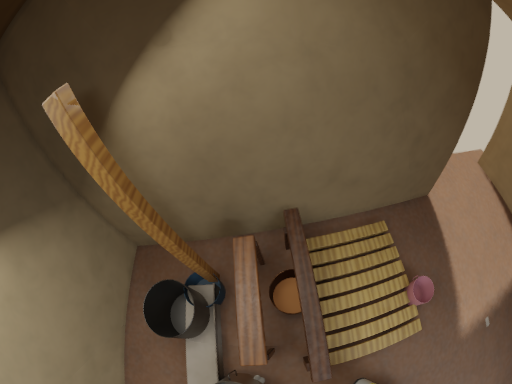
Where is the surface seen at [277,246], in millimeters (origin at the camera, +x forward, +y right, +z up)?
(1719, 194, -492)

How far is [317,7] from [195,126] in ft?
2.76

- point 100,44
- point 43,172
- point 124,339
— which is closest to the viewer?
point 100,44

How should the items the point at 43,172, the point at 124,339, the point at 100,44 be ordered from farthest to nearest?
1. the point at 124,339
2. the point at 43,172
3. the point at 100,44

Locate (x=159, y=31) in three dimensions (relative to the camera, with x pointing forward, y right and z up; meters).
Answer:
(0.565, -0.411, 0.683)

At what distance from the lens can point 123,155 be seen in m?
1.03

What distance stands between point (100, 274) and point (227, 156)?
1.57 metres

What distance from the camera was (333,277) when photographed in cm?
138.4

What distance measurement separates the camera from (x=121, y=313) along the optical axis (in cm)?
135.1

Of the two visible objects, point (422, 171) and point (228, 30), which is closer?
point (228, 30)

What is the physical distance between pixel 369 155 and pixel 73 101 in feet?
5.30

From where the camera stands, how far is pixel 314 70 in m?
0.78

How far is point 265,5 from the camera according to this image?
1.771 feet

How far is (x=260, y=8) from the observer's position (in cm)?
55.0

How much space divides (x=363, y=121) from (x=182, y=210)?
1447 millimetres

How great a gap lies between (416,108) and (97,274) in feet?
9.23

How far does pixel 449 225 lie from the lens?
4.588 ft

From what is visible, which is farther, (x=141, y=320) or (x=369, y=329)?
(x=141, y=320)

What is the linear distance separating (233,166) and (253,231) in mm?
829

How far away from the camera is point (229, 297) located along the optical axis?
1.48 m

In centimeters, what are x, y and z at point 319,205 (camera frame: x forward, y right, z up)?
(160.6, 54.0, -11.5)

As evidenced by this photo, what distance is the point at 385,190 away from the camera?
5.071ft
